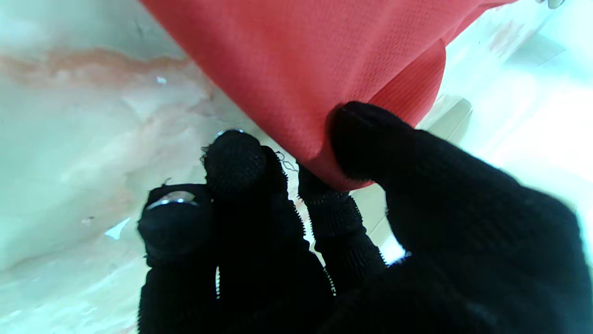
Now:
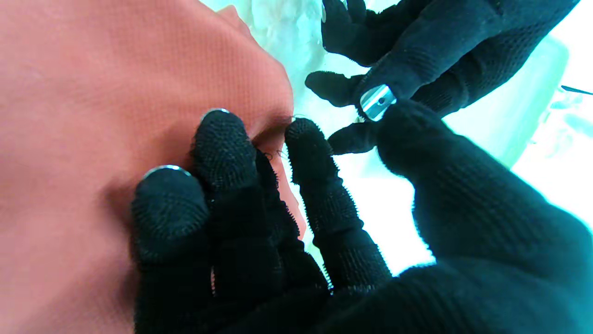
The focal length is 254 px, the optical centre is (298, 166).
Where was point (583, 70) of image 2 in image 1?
out of view
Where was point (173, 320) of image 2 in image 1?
on the gripper
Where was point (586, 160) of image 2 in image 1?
out of view
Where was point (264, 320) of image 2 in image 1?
on the gripper
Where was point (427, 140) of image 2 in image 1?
on the gripper
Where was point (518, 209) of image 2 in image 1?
on the gripper
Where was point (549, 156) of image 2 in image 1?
out of view
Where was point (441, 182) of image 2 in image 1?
on the gripper
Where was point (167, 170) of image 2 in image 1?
on the gripper
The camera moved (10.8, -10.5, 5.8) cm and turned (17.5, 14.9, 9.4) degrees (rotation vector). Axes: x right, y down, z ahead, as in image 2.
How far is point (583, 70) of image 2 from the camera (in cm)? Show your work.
Match in image 1: out of view, so can't triangulate
Depth by eye: about 72.3 cm
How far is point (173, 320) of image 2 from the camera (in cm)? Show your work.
Match in image 1: it moves with the camera, so can't triangulate
Depth by eye: about 7.3 cm
